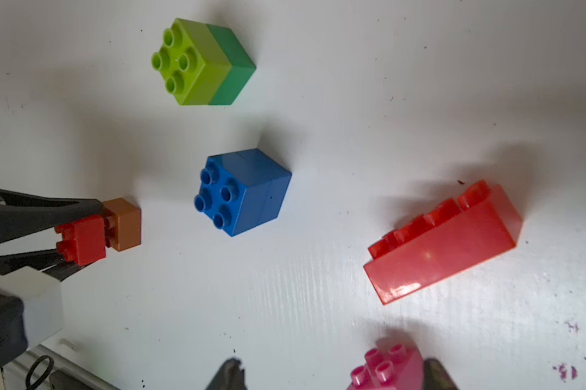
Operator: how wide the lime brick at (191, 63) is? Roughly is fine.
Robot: ~3 centimeters.
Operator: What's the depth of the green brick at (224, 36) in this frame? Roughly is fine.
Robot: ~21 centimeters.
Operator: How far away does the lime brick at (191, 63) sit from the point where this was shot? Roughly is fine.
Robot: ~19 centimeters.
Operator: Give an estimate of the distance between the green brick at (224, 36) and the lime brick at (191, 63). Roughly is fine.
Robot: ~3 centimeters.
